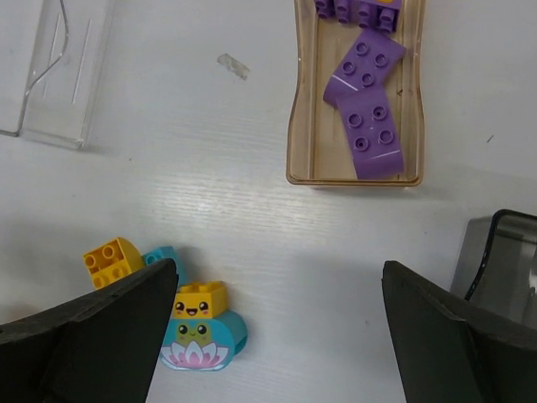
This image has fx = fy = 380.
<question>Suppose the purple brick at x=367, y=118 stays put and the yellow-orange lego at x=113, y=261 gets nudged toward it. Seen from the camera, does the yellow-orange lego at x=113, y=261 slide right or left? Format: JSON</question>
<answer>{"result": "right"}</answer>
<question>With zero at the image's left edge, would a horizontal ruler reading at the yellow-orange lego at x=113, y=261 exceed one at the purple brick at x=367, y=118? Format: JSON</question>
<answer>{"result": "no"}</answer>
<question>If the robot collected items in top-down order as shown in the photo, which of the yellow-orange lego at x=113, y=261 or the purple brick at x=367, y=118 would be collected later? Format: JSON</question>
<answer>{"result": "the yellow-orange lego"}</answer>
